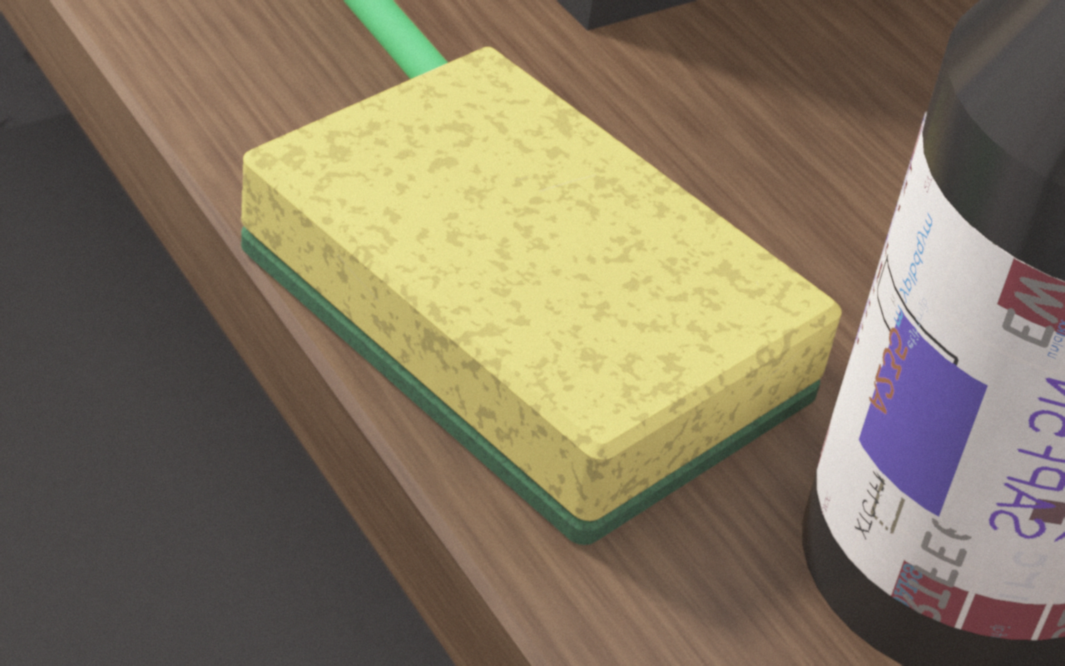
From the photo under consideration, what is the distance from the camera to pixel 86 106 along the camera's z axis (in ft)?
1.674

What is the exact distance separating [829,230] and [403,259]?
4.49 inches

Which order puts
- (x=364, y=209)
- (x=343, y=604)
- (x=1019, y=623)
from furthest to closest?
(x=343, y=604) → (x=364, y=209) → (x=1019, y=623)

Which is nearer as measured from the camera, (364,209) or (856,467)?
(856,467)

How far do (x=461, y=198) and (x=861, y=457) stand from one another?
10.4cm

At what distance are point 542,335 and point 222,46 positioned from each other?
0.143 metres

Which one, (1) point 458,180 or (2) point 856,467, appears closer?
(2) point 856,467

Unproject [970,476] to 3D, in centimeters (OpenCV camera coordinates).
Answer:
(7.4, 2.4, 35.3)

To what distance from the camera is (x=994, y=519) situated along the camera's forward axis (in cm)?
35.7

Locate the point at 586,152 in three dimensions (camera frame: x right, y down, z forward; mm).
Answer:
(12, -38, 445)

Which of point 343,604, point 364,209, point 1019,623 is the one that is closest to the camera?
point 1019,623

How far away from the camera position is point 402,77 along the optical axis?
50.2 cm

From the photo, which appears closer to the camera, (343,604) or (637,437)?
(637,437)

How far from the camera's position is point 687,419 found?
397 millimetres

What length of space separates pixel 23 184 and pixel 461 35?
1.246 meters

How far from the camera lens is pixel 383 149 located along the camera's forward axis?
43.8cm

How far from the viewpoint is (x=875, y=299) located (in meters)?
0.365

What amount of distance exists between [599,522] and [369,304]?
0.213 feet

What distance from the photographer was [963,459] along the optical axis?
0.352 meters

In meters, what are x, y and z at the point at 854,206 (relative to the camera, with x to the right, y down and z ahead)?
(0.075, -0.029, 0.486)

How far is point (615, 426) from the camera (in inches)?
15.20

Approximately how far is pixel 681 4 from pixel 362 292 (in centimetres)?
15.9

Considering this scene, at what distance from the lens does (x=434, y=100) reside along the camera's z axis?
452 mm
